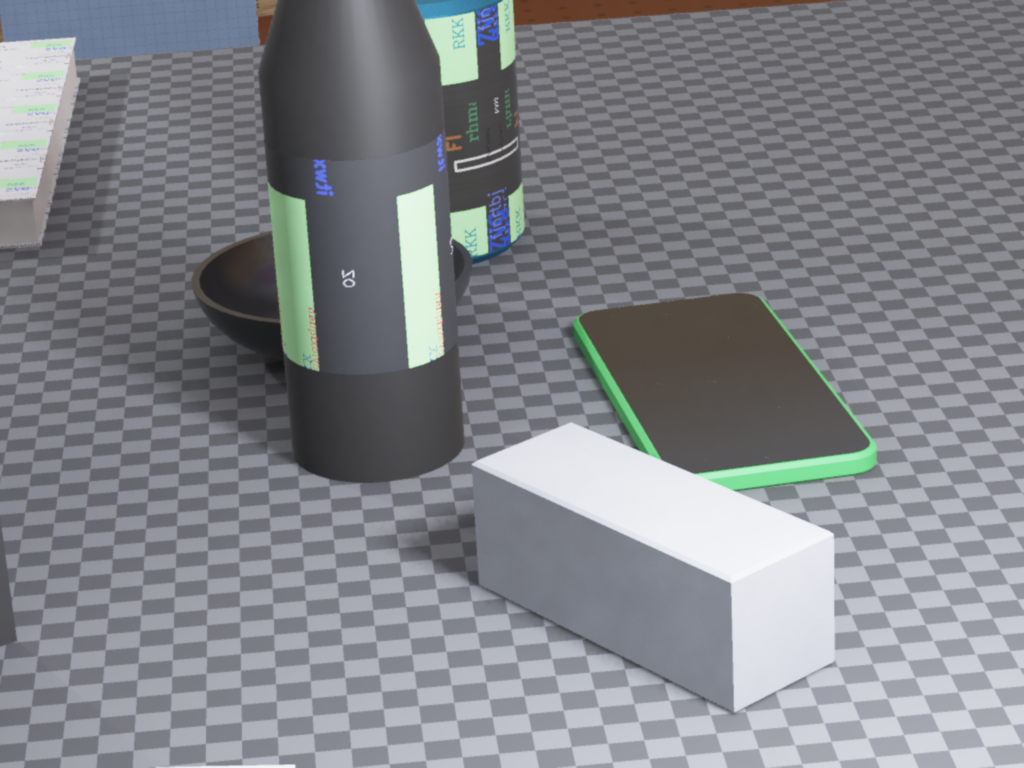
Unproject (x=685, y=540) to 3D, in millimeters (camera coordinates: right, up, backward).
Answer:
(50, -45, -802)

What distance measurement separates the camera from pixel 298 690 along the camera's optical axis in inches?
32.39

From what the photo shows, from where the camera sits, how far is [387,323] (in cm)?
92.8

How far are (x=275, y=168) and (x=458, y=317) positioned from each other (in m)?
0.178

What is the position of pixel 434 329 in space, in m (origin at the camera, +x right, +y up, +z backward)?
(-0.026, 0.018, -0.939)

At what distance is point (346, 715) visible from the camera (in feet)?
2.650

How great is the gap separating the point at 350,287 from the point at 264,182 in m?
0.328

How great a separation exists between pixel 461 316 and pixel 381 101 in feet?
0.645

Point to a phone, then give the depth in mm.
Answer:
[723,392], 984 mm

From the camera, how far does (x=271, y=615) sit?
0.866 meters

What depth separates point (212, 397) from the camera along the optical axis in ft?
3.359

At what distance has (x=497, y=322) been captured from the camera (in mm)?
1076

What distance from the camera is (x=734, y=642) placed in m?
0.788

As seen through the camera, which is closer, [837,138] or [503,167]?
[503,167]

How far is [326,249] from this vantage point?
918 millimetres

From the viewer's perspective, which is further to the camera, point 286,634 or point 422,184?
point 422,184

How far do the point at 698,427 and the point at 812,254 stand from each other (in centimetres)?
18.8

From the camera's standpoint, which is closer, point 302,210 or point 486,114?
point 302,210
